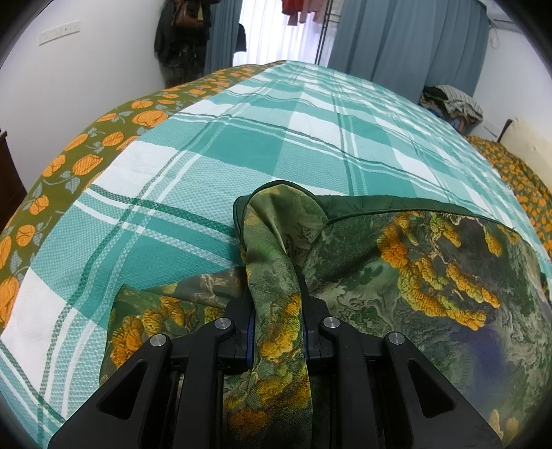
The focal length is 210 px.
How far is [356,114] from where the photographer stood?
352 mm

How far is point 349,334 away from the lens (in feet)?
0.229

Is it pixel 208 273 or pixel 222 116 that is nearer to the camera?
pixel 208 273

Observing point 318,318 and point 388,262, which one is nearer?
point 318,318

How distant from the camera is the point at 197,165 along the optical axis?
17.4 centimetres

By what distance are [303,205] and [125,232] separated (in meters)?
0.124

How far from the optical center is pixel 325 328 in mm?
73

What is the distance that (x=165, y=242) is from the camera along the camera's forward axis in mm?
127

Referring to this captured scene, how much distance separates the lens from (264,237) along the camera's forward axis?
0.363 ft

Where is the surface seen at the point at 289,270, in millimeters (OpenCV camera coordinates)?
(8, 19, 100)

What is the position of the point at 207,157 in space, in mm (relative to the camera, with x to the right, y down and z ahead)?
(-61, -66, 182)

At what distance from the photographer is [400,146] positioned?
294 mm

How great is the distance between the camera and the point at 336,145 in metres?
0.239

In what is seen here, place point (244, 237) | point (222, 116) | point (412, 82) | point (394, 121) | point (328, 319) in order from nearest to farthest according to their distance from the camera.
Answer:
point (328, 319)
point (244, 237)
point (222, 116)
point (394, 121)
point (412, 82)

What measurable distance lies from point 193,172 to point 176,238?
0.218 feet

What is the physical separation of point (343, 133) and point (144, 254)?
278 mm

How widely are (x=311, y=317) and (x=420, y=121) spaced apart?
2.964ft
